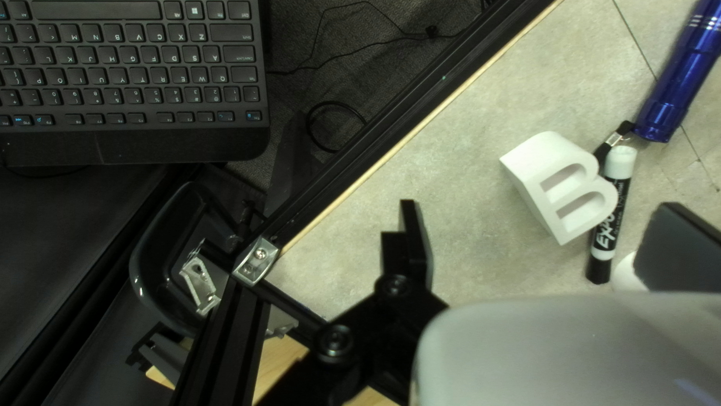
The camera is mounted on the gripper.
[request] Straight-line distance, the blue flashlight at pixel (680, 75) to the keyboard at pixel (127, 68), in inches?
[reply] ~19.1 in
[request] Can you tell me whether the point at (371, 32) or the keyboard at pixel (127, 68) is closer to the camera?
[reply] The keyboard at pixel (127, 68) is closest.
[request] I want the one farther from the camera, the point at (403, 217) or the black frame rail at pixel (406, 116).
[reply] The black frame rail at pixel (406, 116) is the farther one.
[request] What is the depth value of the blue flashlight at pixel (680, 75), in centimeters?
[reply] The depth is 25.4 cm.
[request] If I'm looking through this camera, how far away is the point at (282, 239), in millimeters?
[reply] Depth: 310 mm.
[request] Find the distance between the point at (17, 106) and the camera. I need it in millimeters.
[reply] About 428 mm from the camera.
